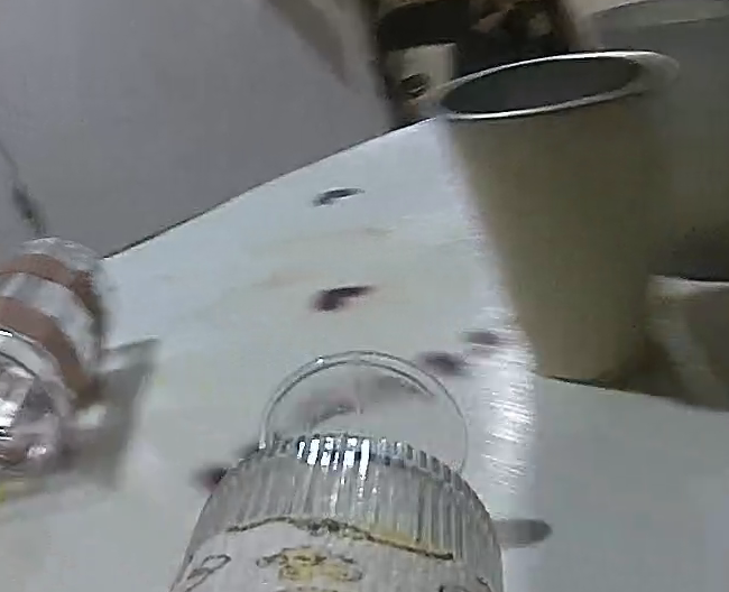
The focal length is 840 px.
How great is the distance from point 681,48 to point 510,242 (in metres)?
0.106

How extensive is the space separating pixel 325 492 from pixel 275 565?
0.017 meters

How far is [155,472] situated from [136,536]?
3.8 cm

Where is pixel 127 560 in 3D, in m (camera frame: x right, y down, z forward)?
(-0.081, 0.088, 0.266)

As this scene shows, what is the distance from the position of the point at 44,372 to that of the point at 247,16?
96.7cm

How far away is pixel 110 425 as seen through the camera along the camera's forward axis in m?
0.357

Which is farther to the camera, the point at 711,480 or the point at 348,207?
the point at 348,207

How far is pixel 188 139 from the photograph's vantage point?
1.190 meters

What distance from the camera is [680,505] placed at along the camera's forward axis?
222 mm

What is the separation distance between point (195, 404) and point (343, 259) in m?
0.137

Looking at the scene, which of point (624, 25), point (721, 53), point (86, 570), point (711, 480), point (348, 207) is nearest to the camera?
point (711, 480)

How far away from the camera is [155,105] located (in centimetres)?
115.6

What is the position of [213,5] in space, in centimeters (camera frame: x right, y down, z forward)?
(-21.1, -42.7, 115.3)

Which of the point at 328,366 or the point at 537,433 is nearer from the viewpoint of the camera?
the point at 537,433

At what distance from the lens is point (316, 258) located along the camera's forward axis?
1.546ft

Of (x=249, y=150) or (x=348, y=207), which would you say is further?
(x=249, y=150)

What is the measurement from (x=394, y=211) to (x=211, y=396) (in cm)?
19.8

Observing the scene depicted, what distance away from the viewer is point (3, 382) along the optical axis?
35.0 cm

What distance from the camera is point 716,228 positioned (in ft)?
1.063

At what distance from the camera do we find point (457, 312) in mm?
363

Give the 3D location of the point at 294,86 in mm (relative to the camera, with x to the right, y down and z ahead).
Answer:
(-103, -319, 1243)

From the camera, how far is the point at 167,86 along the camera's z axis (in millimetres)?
1156

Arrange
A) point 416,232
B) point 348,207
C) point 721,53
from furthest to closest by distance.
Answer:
point 348,207 → point 416,232 → point 721,53
